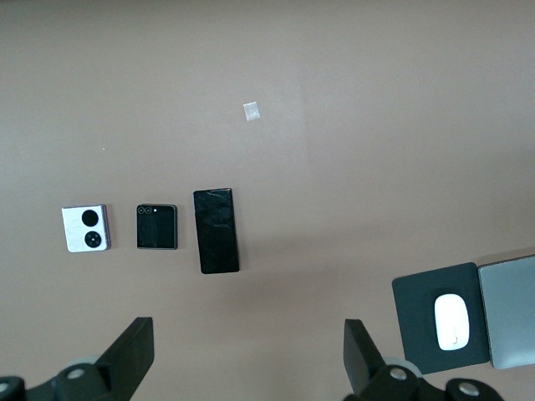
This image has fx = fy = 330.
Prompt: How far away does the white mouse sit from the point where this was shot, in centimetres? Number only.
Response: 61

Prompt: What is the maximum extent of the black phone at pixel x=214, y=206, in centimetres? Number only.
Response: 15

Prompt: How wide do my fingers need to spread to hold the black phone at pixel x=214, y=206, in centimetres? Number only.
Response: 7

